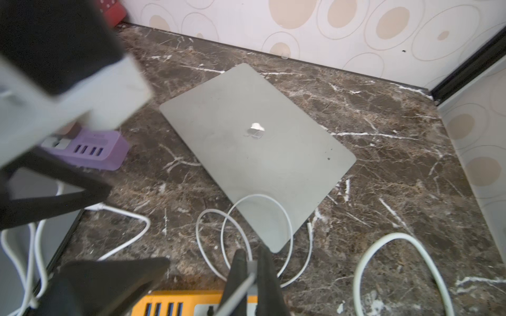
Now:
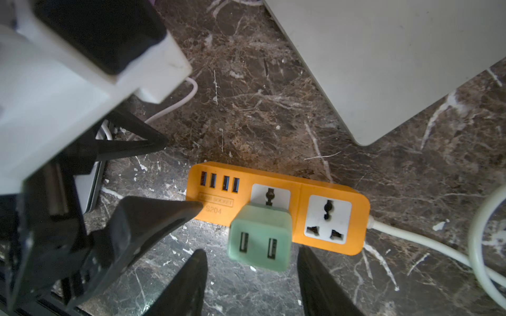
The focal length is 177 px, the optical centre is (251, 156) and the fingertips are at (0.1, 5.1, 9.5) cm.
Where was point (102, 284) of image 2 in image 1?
out of view
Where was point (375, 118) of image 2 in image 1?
[278, 231]
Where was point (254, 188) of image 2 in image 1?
[196, 308]
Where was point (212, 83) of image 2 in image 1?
[162, 218]
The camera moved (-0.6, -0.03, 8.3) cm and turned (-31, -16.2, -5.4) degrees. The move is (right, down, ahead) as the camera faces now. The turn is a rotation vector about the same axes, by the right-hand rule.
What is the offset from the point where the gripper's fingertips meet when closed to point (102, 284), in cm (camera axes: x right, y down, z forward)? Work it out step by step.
Same point in image 1: out of view, so can't triangulate
Depth ≈ 9.7 cm
Right of the camera ≈ -8.2 cm
Down from the camera ≈ 6.6 cm
Offset = (right, down, depth) - fingertips = (-8.2, 6.6, 9.7) - (0.1, 5.1, 9.5) = (-8.3, 1.5, 0.2) cm
Between the fingers? no
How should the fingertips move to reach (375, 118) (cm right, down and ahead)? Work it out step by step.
Same point in image 1: (278, 231)
Lens distortion: small
With the camera's turn undone = (278, 231) rotated by (31, 16.2, 5.4) degrees = (327, 137)
Disparity in x = 327 - 375 = -48 px
Pixels from centre = 327 - 251 = 76 px
Depth = (focal length × move right - pixels from centre × move ahead) / disparity = (177 × (-0.6) - 76 × 8.3) / (-48) = (-106.2 - 630.8) / (-48) = -737 / (-48) = 15.4 cm
Right of the camera ≈ 10.7 cm
Down from the camera ≈ -3.1 cm
Offset = (right, down, depth) - fingertips = (10.7, -3.1, 15.4) - (0.1, 5.1, 9.5) = (10.6, -8.2, 5.9) cm
Between the fingers? no
